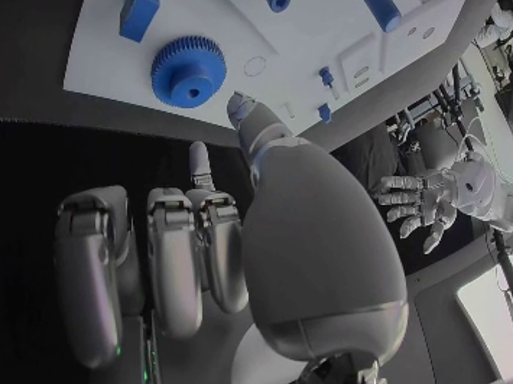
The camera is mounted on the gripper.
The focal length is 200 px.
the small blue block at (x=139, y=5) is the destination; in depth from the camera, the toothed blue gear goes closer
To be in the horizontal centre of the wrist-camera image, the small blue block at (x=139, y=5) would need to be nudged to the right.
